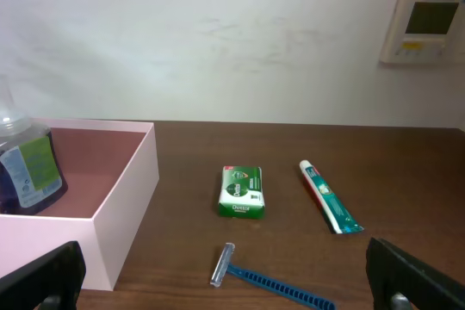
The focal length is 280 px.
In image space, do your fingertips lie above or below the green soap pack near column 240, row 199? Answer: below
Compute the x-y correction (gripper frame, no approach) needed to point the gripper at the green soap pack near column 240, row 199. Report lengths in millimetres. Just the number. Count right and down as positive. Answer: 27, 124
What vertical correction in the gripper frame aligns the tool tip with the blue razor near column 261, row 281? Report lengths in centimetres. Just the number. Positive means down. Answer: 15.4
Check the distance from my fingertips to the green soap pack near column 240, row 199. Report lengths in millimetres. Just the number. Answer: 254
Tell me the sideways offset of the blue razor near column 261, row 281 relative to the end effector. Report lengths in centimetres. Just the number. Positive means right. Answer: 4.1
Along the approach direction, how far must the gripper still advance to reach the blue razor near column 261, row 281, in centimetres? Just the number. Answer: 12.4
